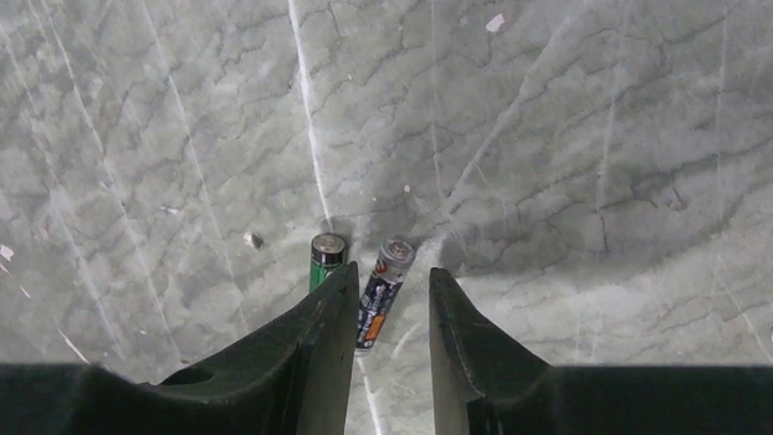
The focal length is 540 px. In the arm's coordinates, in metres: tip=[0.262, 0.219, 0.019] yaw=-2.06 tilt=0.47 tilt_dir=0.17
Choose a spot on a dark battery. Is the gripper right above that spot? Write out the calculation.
Dark battery: pixel (327, 244)
Spot straight below the gripper: (398, 265)
Offset right in the picture ≈ -0.021 m
Offset up in the picture ≈ 0.005 m
Picture right, in the arm's axes = (cos(yaw), sin(yaw)) = (cos(-2.06), sin(-2.06)) = (-0.470, -0.883)
Picture up, in the arm's axes = (-sin(yaw), cos(yaw)) = (0.883, -0.470)
Move = offset right * picture right + offset up * picture up = -0.021 * (-0.470, -0.883) + 0.005 * (0.883, -0.470) = (0.014, 0.016) m
Goal = tip + move = (0.262, 0.219) + (0.014, 0.016) = (0.276, 0.235) m
Length of the move = sqrt(0.014^2 + 0.016^2) = 0.021 m
Lined up (within 0.02 m)? 0.021 >= 0.02, so no
